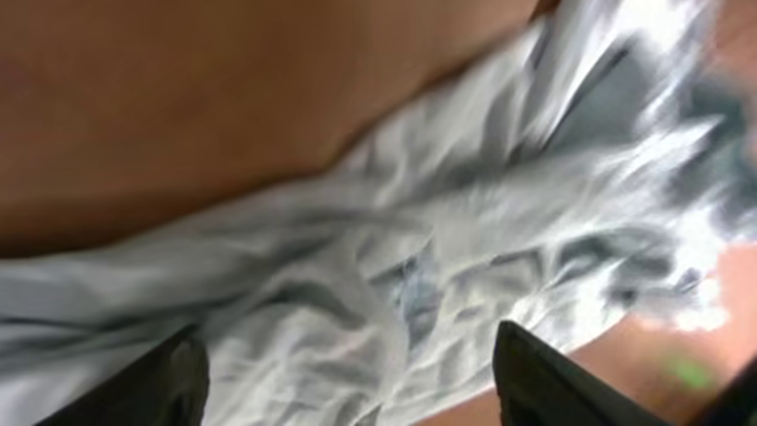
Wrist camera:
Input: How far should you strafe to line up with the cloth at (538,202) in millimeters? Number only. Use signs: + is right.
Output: 106
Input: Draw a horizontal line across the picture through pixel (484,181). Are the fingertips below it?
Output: Yes
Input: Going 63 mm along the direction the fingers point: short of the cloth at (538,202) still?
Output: Yes
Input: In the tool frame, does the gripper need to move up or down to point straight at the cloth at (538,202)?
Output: down
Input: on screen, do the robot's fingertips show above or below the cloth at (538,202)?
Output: Below
